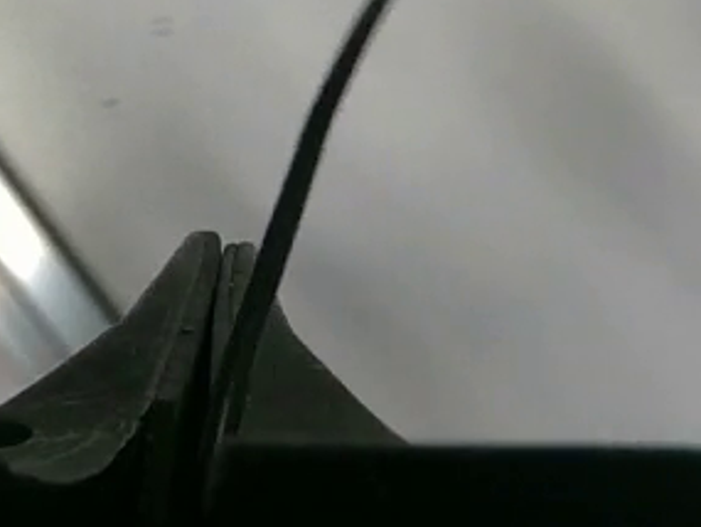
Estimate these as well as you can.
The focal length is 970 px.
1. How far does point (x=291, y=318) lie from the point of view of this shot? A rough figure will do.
38 cm
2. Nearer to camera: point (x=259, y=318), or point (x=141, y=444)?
point (x=141, y=444)
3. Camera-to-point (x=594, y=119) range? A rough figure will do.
44 cm
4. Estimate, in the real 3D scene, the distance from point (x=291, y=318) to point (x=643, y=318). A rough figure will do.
15 cm
